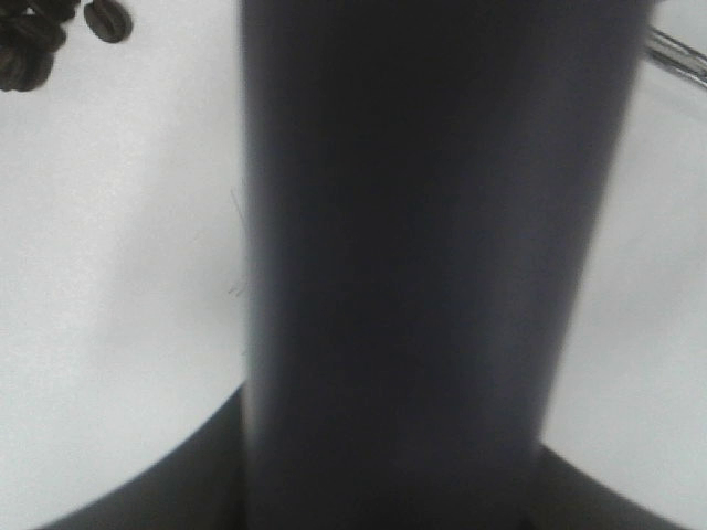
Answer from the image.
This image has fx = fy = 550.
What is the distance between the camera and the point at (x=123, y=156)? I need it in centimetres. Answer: The camera is 14.0 cm from the point at (x=123, y=156).
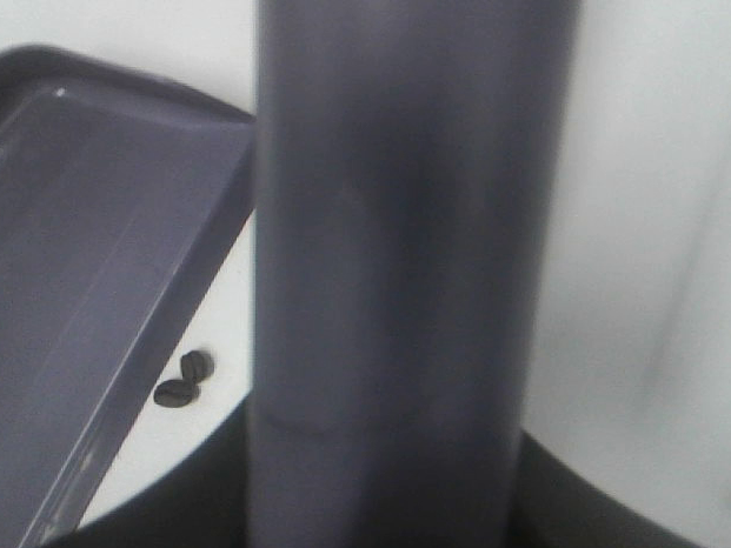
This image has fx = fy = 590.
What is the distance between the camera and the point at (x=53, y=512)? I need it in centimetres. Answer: The camera is 16.7 cm from the point at (x=53, y=512).
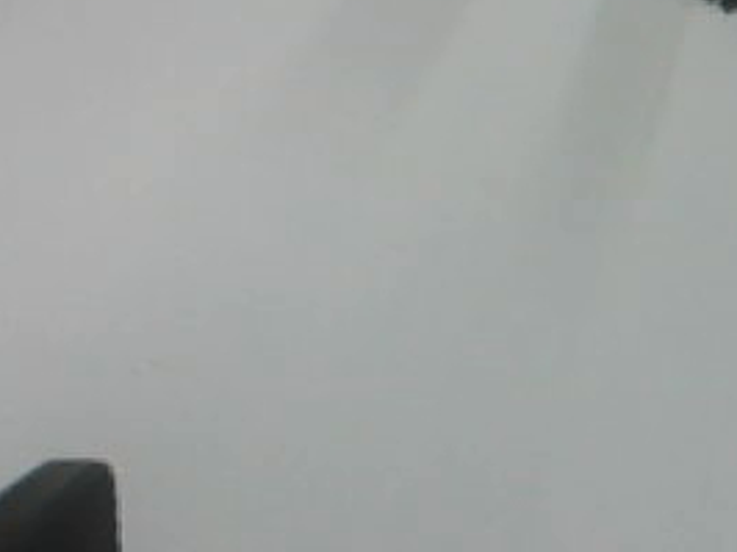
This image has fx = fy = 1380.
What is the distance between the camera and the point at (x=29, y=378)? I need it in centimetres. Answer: The camera is 42.5 cm from the point at (x=29, y=378).
